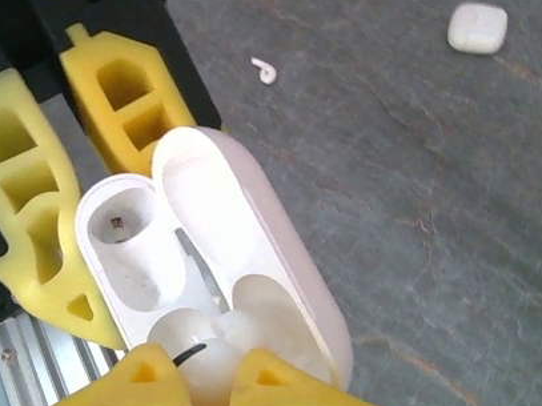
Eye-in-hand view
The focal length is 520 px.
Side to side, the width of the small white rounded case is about 5 centimetres.
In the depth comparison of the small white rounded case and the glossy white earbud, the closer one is the glossy white earbud.
